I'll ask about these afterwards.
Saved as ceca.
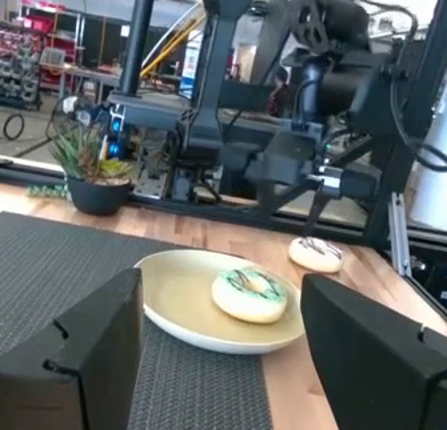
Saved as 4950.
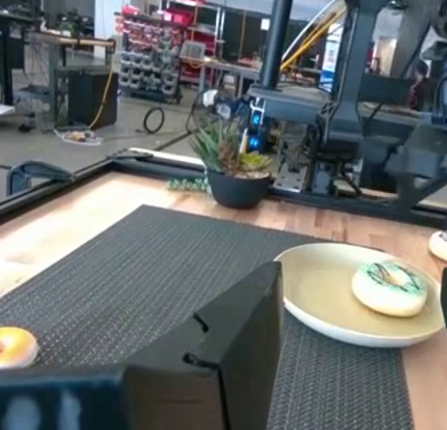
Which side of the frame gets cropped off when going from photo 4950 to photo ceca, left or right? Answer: Left
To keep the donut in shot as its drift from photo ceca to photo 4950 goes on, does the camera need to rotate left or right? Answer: Right
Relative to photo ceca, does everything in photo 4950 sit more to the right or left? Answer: Right
